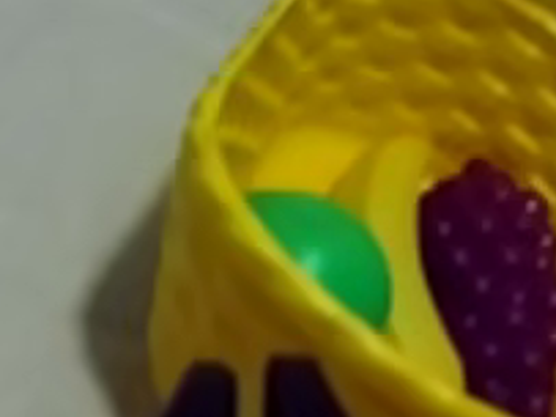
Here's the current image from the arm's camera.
Prompt: Measured from the camera, is pixel x=195, y=286 farther than the banana located at x=403, y=190? Write 1 for yes and 0 for no.
Response: 0

Prompt: Now find how far the banana located at x=403, y=190 is from pixel x=286, y=338. Roughly is fine.
Response: 157 mm

Prompt: Which is closer to the camera if you compare pixel x=445, y=127 and pixel x=382, y=237?
Response: pixel x=382, y=237

Prompt: how far away is pixel x=36, y=292 from the camera in this shot
Roughly is fine.
Response: 342 mm

Prompt: Distance to pixel x=477, y=157 exceeds distance to pixel x=286, y=338 by how much? Roughly is fine.
Response: 181 mm

Prompt: From where this photo was taken, how far away is pixel x=442, y=174? Roughly is fine.
Response: 435 mm

